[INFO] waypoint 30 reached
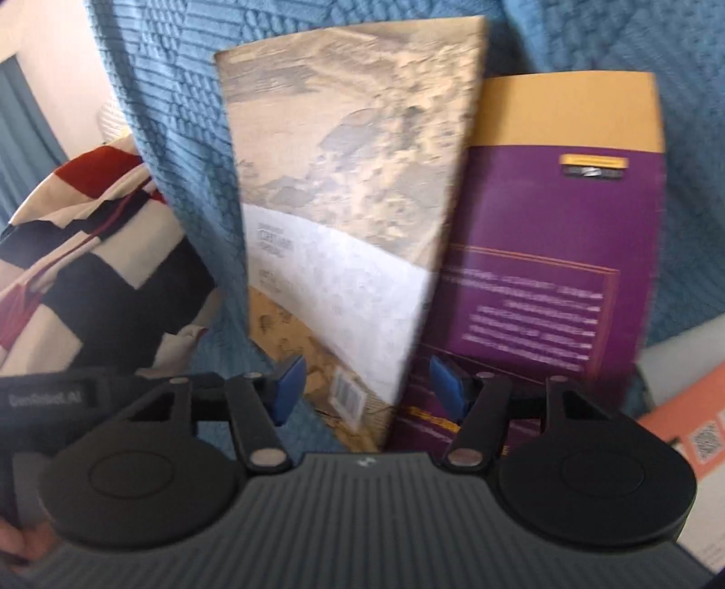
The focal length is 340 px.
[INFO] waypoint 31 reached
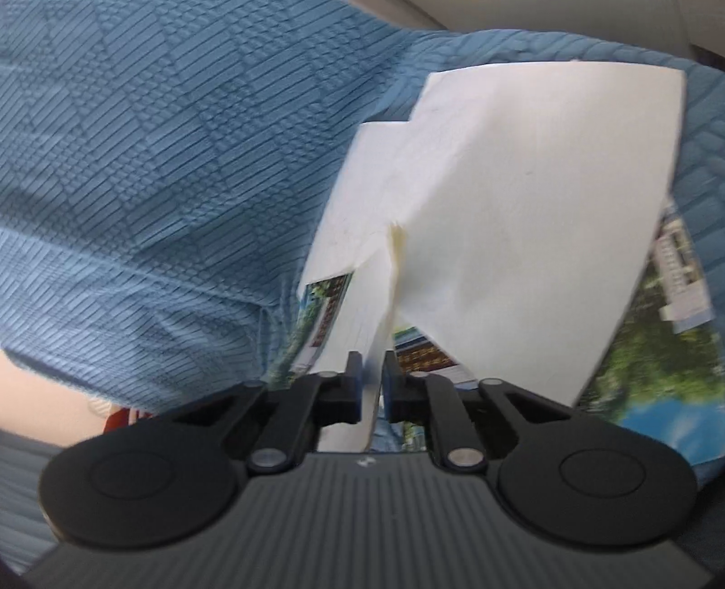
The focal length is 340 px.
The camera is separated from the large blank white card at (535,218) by one hundred sixty-three millimetres.
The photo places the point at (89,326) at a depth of three hundred forty-five millimetres.
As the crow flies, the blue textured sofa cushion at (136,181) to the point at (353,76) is two hundred twenty-six millimetres.
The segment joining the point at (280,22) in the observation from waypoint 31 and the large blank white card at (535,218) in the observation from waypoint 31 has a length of two hundred fifty-three millimetres.
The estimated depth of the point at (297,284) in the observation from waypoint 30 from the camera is two hundred thirty-two millimetres.
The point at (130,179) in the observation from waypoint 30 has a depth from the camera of three hundred thirty-six millimetres.
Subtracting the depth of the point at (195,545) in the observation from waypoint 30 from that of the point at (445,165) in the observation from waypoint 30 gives one hundred seven millimetres.
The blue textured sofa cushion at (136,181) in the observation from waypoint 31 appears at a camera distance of two hundred fifty-four millimetres.
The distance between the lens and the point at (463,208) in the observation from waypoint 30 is one hundred forty-four millimetres.
